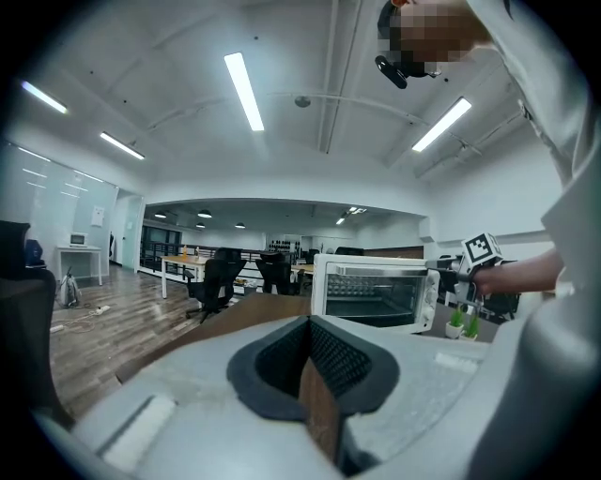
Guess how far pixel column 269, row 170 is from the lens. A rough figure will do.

The camera is 2.4 meters from pixel column 269, row 170.

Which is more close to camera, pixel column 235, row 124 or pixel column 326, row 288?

Pixel column 326, row 288, I think.

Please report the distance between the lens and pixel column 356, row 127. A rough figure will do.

The depth is 1.8 meters.

